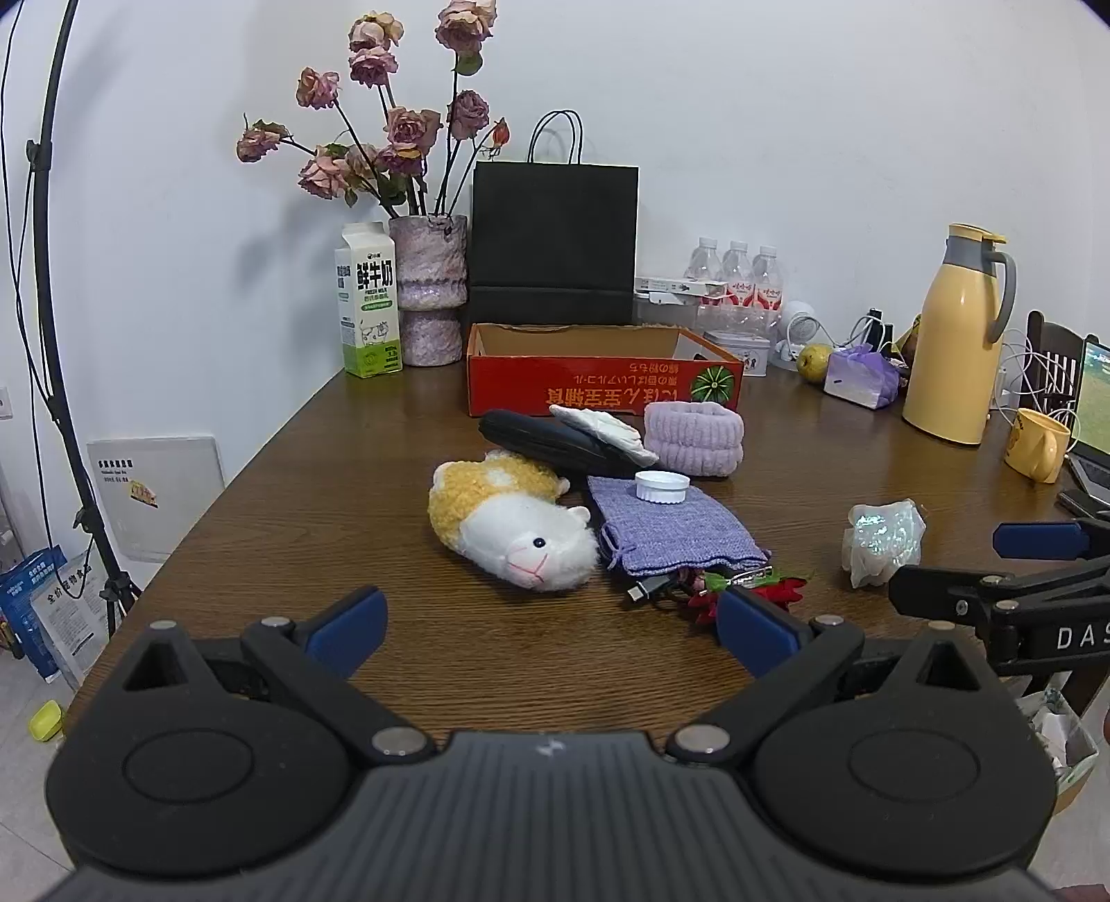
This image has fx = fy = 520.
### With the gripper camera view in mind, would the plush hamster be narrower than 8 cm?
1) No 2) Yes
1

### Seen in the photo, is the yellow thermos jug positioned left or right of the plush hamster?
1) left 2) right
2

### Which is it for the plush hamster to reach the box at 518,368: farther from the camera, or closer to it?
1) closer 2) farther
2

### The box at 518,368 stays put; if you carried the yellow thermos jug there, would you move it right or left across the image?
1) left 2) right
1

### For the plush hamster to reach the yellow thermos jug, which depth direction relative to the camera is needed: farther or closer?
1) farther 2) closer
1

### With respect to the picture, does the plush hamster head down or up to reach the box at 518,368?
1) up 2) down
1

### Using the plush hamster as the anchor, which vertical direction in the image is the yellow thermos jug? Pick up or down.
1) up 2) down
1

